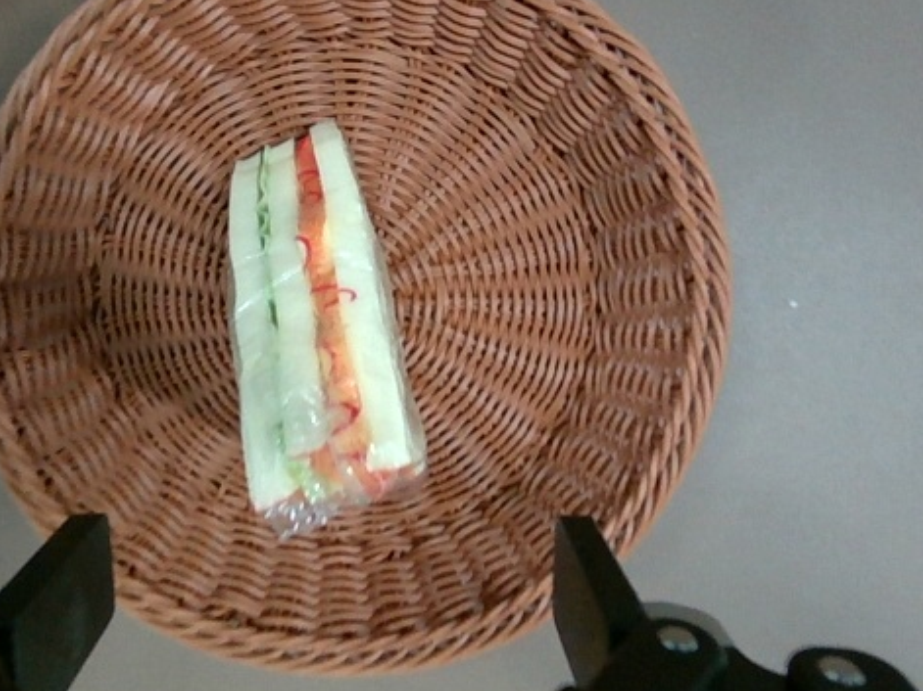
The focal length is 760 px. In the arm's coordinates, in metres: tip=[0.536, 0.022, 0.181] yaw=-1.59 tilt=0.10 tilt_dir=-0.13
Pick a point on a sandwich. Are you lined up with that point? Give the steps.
Sandwich: pixel (314, 333)
Going straight down, the gripper lands at: (349, 454)
Gap right in the image ≈ -0.012 m
Gap up in the image ≈ 0.032 m
Image right, in the arm's axes = (cos(yaw), sin(yaw)) = (cos(-1.59), sin(-1.59)) = (-0.019, -1.000)
Image up, in the arm's axes = (-sin(yaw), cos(yaw)) = (1.000, -0.019)
Move = gap right * image right + gap up * image up = -0.012 * (-0.019, -1.000) + 0.032 * (1.000, -0.019) = (0.032, 0.011) m
Goal = tip + move = (0.536, 0.022) + (0.032, 0.011) = (0.568, 0.033) m
Length of the move = sqrt(0.032^2 + 0.011^2) = 0.034 m
Lined up (within 0.02 m)? 0.034 >= 0.02, so no
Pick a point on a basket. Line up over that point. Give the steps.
Basket: pixel (547, 98)
Going straight down, the gripper lands at: (349, 454)
Gap right in the image ≈ 0.078 m
Gap up in the image ≈ 0.117 m
Image right, in the arm's axes = (cos(yaw), sin(yaw)) = (cos(-1.59), sin(-1.59)) = (-0.019, -1.000)
Image up, in the arm's axes = (-sin(yaw), cos(yaw)) = (1.000, -0.019)
Move = gap right * image right + gap up * image up = 0.078 * (-0.019, -1.000) + 0.117 * (1.000, -0.019) = (0.116, -0.080) m
Goal = tip + move = (0.536, 0.022) + (0.116, -0.080) = (0.652, -0.058) m
Length of the move = sqrt(0.116^2 + (-0.080)^2) = 0.141 m
Already lined up (within 0.02 m)? 0.141 >= 0.02, so no
